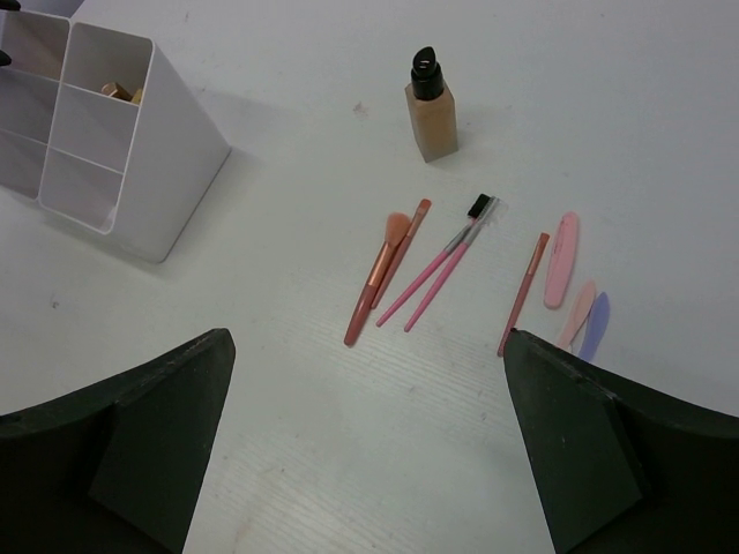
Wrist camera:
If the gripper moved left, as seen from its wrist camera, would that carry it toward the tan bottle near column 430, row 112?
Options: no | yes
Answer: no
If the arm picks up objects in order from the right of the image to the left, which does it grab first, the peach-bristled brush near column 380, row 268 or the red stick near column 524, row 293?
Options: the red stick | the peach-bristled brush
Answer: the red stick
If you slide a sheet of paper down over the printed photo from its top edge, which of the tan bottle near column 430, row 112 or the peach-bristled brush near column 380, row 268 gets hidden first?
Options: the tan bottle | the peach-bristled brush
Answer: the tan bottle
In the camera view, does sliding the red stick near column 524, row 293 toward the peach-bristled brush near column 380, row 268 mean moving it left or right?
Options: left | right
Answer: left
